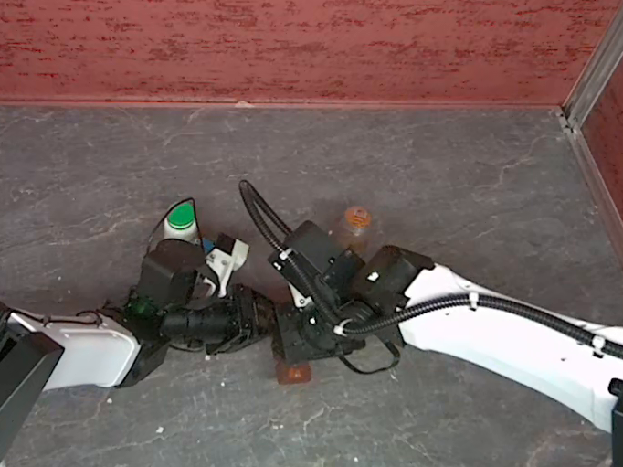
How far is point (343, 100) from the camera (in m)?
1.266
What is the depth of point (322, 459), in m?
0.849
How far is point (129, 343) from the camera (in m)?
0.672
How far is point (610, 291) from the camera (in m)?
1.005
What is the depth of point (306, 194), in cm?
112.0
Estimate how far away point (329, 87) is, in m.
1.239
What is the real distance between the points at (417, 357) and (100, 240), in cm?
51.3
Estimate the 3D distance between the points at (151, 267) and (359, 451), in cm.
38.3
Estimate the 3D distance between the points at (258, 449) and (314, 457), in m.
0.073
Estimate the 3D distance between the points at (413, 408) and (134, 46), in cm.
73.5
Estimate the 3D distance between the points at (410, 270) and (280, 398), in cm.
37.9
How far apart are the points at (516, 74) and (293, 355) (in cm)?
75.5
